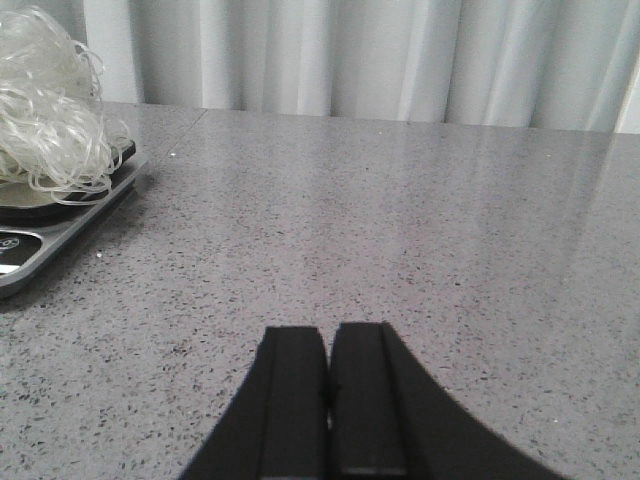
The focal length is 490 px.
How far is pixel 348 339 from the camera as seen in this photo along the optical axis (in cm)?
10.0

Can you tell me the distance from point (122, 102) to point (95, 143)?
0.39m

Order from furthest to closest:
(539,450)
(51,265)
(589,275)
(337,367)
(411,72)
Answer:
(411,72) > (589,275) > (51,265) > (539,450) > (337,367)

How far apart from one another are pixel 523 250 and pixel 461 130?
13.25 inches

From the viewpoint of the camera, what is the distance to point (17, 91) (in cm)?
29.0

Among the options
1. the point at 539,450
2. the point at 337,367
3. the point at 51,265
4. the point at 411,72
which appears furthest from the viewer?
the point at 411,72

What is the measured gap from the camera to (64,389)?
0.693ft

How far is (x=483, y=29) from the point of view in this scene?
660 millimetres

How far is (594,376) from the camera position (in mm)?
239

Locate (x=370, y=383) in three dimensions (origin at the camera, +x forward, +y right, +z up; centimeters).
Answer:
(8.7, 1.0, -2.7)

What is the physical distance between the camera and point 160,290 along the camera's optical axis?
0.919 ft

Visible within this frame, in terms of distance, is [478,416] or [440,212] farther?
[440,212]

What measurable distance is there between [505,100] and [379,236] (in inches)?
17.03

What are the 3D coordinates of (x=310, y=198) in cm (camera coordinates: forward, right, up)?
(41.5, -0.5, 2.5)

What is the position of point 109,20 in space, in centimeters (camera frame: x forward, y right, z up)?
(62.9, -26.2, 26.3)

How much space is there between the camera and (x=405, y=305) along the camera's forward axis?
0.926 ft

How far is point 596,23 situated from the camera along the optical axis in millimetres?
651

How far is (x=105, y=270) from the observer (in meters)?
0.30

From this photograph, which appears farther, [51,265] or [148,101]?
[148,101]

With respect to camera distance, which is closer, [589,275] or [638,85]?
[589,275]

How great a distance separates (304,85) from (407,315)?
470mm

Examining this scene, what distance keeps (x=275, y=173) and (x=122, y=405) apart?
290 millimetres

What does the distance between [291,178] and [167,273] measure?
185 mm
